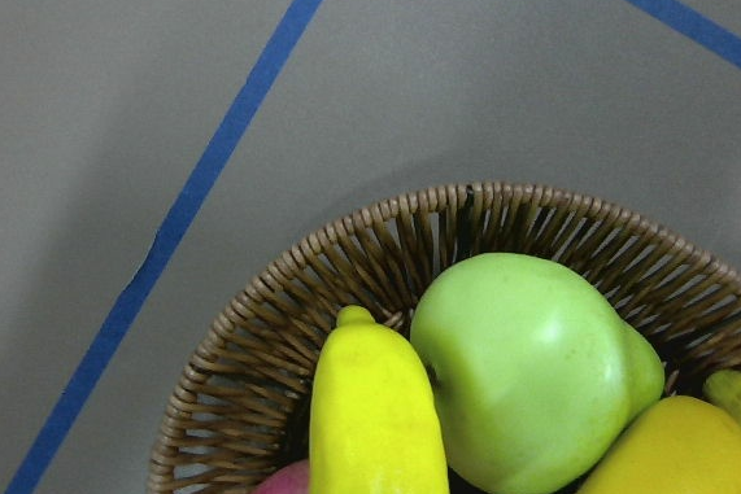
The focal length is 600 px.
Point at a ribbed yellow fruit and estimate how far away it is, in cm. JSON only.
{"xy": [378, 485], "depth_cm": 13.4}
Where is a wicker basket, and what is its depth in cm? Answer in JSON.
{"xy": [234, 424], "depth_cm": 21.8}
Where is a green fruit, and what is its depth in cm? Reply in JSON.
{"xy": [540, 371], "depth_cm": 16.5}
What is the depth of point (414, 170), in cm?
23.9
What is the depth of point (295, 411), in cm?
22.5
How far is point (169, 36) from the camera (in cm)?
24.1
